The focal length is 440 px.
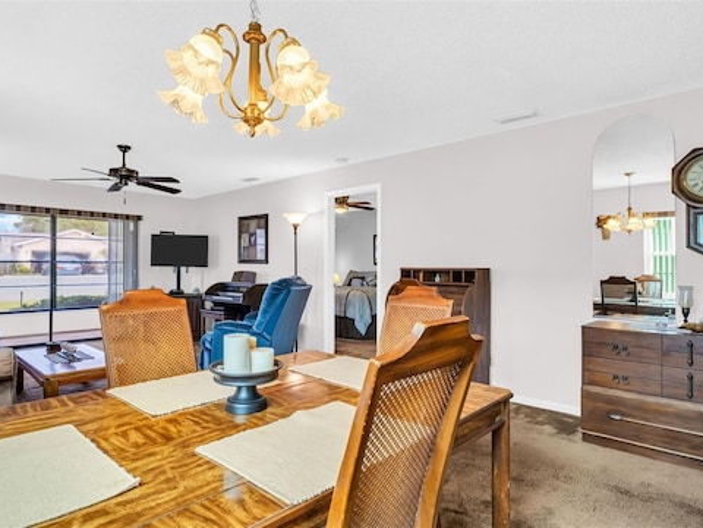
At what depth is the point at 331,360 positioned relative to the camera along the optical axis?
2.10 metres

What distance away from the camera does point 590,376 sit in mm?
2973

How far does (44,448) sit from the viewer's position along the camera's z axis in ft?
3.31

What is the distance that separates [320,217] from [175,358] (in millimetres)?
3812

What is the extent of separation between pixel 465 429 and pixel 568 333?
8.43 feet

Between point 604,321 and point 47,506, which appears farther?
point 604,321

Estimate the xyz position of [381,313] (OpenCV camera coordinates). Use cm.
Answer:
(31, 52, 465)

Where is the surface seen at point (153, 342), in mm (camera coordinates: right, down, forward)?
(-861, 339, 1836)

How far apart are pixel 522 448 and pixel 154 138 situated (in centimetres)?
391

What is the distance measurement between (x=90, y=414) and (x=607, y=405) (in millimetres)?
2944

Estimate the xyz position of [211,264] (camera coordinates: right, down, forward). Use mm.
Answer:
(-2389, 12, 7279)

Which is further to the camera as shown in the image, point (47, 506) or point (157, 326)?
point (157, 326)

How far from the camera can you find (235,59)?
1608mm

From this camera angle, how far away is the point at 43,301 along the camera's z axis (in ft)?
21.0

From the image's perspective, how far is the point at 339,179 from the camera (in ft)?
17.4

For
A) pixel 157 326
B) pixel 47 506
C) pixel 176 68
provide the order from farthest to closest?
pixel 157 326 → pixel 176 68 → pixel 47 506

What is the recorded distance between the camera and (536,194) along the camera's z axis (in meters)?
3.72

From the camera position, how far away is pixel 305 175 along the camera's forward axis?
5703 millimetres

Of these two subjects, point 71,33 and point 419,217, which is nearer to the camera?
point 71,33

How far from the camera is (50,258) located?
6291mm

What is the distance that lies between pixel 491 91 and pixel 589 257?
1.49 metres

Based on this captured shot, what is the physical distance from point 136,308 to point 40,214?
18.2 ft

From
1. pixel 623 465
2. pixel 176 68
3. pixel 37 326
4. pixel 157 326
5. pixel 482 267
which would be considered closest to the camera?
pixel 176 68
